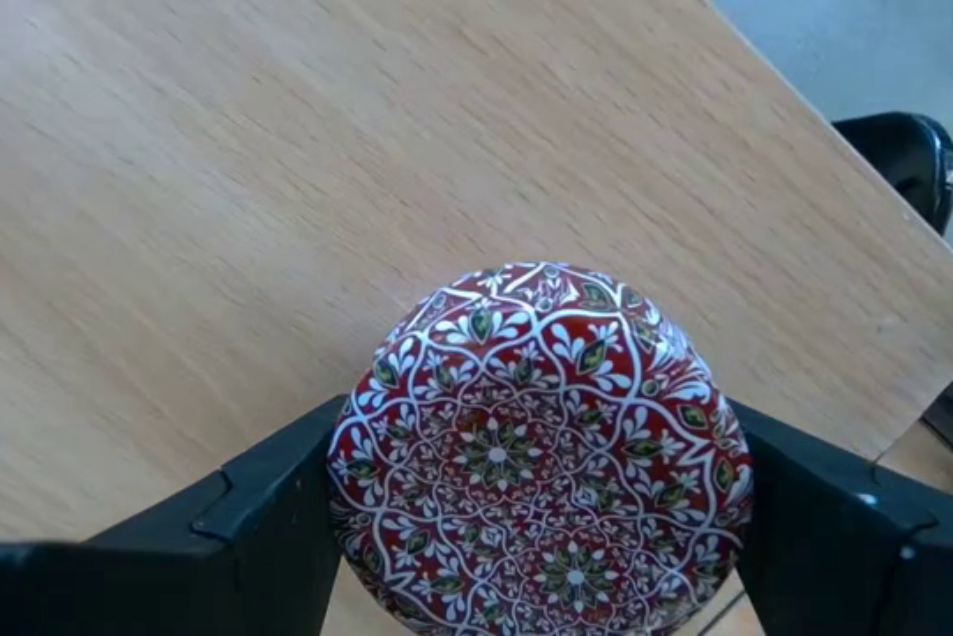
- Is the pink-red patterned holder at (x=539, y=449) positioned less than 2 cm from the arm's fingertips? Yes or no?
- No.
